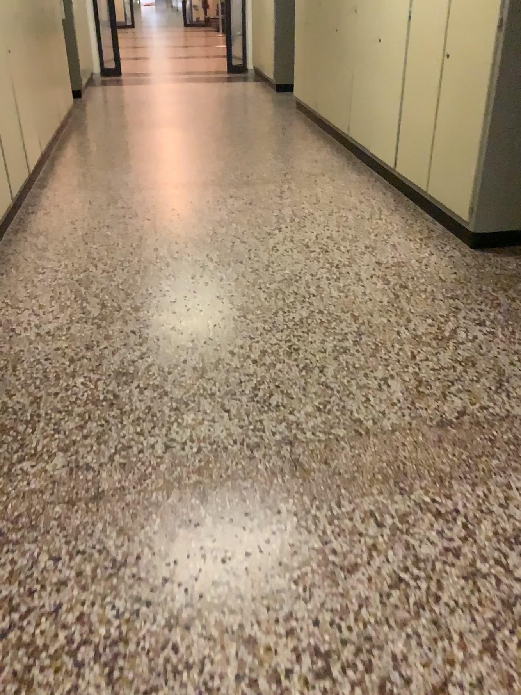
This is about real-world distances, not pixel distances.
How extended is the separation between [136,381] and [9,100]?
255 centimetres

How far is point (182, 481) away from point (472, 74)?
8.61 ft

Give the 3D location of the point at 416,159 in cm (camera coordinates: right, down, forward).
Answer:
(102, -123, 404)

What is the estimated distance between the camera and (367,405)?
2253 millimetres

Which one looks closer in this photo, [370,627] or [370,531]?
[370,627]

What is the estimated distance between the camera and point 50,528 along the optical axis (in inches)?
69.0

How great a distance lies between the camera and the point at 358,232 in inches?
150

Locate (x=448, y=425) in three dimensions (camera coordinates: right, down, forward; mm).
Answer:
(646, 268, 2144)

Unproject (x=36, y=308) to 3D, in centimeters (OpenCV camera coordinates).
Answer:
(-106, -18, 293)

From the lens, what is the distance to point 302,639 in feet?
4.79

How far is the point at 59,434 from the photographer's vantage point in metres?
2.11

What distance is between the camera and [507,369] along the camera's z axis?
2.43 metres

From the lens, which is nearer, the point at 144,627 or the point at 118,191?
the point at 144,627

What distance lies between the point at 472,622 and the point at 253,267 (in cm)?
221

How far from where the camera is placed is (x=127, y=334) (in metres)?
2.71

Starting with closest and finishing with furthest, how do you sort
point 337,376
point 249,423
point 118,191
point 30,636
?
point 30,636, point 249,423, point 337,376, point 118,191

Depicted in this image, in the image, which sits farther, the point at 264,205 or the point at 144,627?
the point at 264,205

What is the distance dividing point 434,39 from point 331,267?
1522 millimetres

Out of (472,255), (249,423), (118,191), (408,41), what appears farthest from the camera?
(118,191)

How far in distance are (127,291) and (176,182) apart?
1.91 meters

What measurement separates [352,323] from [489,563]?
134 cm

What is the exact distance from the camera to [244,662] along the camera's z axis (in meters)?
1.41

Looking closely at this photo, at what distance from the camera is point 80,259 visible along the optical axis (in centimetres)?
347
